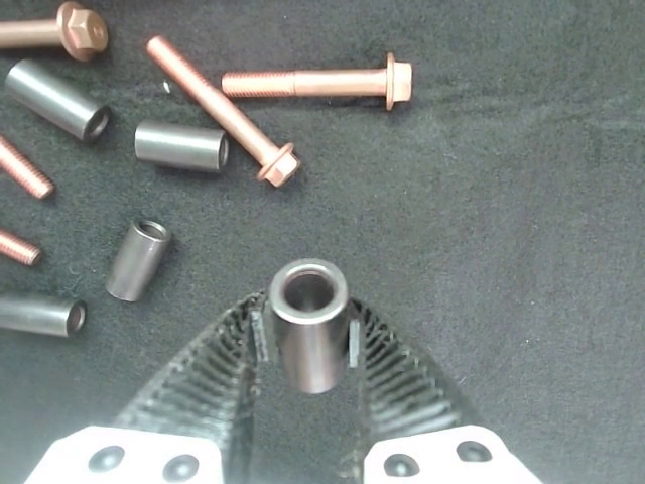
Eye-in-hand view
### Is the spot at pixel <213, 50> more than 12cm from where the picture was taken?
yes

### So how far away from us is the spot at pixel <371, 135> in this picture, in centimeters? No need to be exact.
20cm

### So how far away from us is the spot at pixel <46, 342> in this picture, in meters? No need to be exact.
0.24m

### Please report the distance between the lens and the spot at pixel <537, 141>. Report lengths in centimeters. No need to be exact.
20cm

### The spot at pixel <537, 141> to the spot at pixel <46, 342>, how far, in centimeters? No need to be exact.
26cm

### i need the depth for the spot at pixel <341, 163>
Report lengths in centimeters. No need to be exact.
20cm

